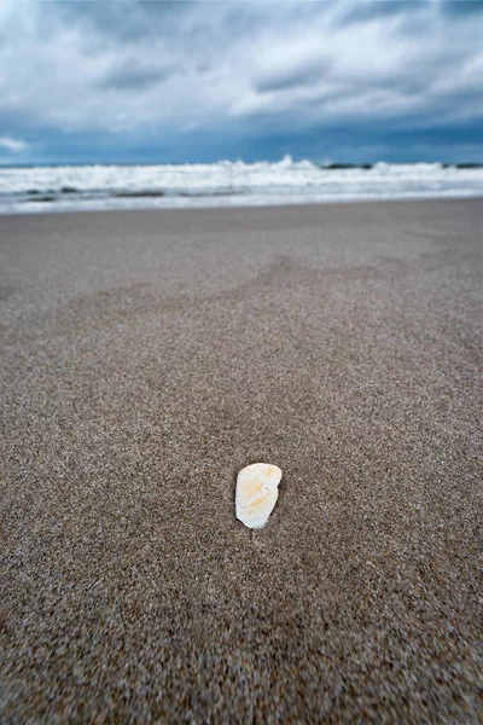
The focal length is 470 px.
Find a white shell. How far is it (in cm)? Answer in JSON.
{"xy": [257, 493], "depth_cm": 34.3}
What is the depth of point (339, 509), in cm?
33.5
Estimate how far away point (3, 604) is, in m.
0.28
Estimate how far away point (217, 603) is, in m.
0.28
